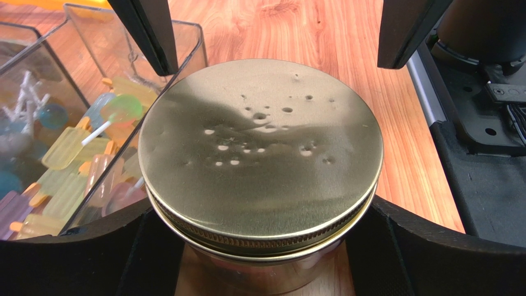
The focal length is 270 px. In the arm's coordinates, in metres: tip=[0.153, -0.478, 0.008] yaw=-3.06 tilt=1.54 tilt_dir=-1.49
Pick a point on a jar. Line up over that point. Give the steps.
Jar: pixel (261, 148)
Going straight down, the gripper lands at: (265, 184)
Gap right in the image ≈ 0.002 m
Gap up in the image ≈ -0.024 m (as if seen from straight overhead; perspective puts the point's pixel above the landing spot)
Image right, in the arm's axes = (cos(yaw), sin(yaw)) = (cos(-3.06), sin(-3.06)) = (-0.997, -0.082)
Image up, in the arm's axes = (-sin(yaw), cos(yaw)) = (0.082, -0.997)
Move = gap right × image right + gap up × image up = 0.002 × (-0.997, -0.082) + (-0.024) × (0.082, -0.997) = (-0.004, 0.024) m
New position = tip + move = (0.153, -0.478) + (-0.004, 0.024) = (0.149, -0.454) m
Distance to move = √((-0.004)² + 0.024²) = 0.024 m
Already lined up (within 0.02 m)? 0.024 ≥ 0.02, so no
